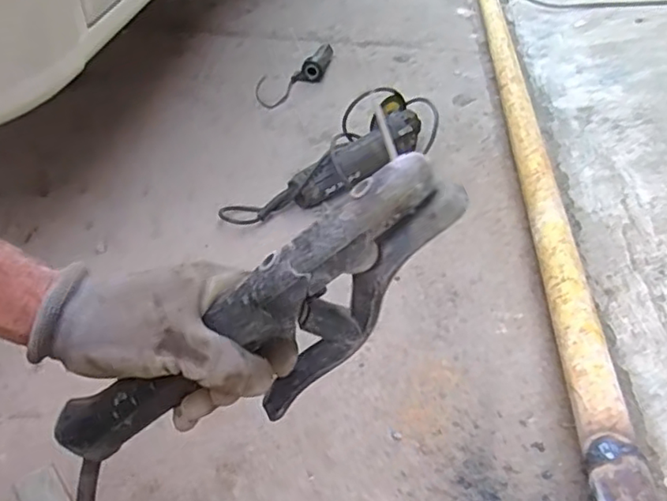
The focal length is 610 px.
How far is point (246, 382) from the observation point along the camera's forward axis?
335mm

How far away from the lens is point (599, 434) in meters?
0.547

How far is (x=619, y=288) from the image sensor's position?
77.9 centimetres

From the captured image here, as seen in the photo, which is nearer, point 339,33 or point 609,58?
point 609,58

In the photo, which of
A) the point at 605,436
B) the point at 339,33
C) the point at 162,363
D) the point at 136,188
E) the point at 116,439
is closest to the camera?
the point at 162,363

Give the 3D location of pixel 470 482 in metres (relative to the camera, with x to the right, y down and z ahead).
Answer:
(0.133, 0.226, 0.596)

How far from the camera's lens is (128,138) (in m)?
1.156

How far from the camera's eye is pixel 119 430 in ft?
1.274

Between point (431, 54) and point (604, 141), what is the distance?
528 millimetres

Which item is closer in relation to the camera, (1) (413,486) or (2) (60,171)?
(1) (413,486)

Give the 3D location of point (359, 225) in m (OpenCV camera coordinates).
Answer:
(0.013, -0.013, 0.310)

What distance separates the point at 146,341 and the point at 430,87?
1095 mm

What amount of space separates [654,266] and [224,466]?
583 millimetres

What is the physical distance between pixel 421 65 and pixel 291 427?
1.000 meters

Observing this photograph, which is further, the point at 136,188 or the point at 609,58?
the point at 609,58

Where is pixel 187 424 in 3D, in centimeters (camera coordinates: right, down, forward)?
(-9.2, 11.0, 38.5)

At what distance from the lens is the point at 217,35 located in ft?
5.023

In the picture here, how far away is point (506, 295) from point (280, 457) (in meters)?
0.367

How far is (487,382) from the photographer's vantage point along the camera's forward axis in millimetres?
693

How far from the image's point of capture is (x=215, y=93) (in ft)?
4.262

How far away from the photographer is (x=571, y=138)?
1077mm

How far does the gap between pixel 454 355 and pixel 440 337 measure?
32 millimetres

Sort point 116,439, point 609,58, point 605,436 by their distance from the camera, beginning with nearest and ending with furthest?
point 116,439, point 605,436, point 609,58
